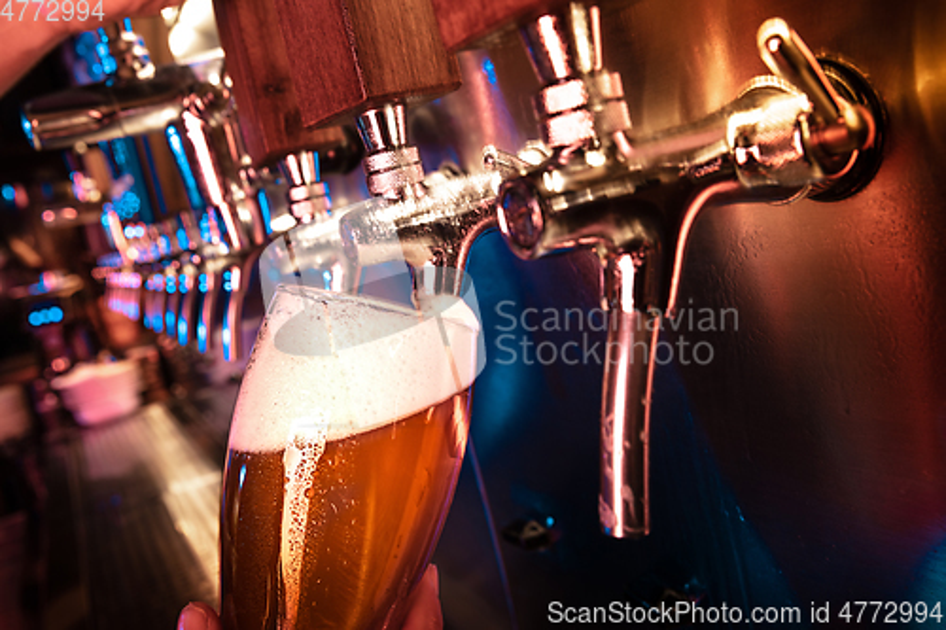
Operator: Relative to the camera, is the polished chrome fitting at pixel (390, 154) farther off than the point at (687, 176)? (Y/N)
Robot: Y
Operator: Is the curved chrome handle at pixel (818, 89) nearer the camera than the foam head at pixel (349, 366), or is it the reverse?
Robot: The curved chrome handle.
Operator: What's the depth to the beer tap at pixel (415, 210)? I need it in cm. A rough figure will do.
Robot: I'd say 32 centimetres.
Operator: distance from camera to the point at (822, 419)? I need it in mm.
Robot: Looks like 343 millimetres.
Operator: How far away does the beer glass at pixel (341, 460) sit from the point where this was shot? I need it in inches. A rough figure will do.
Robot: 12 inches.
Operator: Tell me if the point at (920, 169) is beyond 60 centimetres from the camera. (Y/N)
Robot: N
